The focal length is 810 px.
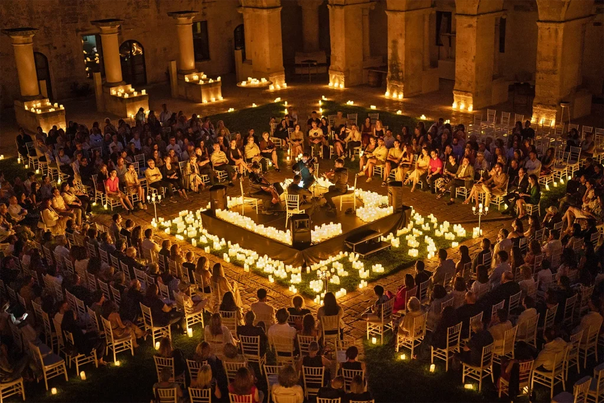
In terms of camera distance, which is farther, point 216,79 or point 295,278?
point 216,79

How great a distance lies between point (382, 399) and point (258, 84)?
67.8ft

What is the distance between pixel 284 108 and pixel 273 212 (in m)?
10.9

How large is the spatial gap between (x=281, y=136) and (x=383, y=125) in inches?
166

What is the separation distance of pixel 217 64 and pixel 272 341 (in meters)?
24.0

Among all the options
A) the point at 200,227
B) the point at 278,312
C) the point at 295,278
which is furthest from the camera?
the point at 200,227

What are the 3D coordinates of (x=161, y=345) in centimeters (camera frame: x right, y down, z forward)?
(-188, 193, 1079)

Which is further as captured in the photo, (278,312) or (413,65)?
(413,65)

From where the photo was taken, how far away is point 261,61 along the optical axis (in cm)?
3025

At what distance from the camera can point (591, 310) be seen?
11.3 metres

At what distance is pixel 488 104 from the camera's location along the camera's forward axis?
85.9 ft

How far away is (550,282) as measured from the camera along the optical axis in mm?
12469

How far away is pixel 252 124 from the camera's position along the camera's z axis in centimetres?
2548

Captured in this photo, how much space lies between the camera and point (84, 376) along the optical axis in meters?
11.6

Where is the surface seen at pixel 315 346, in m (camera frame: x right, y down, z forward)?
(0.17, 1.89, 10.52)

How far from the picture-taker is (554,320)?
38.3 feet

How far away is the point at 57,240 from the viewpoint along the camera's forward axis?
1505cm

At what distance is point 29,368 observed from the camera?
11477 millimetres

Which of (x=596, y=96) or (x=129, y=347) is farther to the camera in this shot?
(x=596, y=96)

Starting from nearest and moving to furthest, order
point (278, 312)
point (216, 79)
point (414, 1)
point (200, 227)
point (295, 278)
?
point (278, 312) < point (295, 278) < point (200, 227) < point (414, 1) < point (216, 79)

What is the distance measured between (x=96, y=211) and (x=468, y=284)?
9.19 m

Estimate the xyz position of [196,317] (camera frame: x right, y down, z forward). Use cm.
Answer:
(-172, 189, 1312)

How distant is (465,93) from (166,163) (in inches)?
433
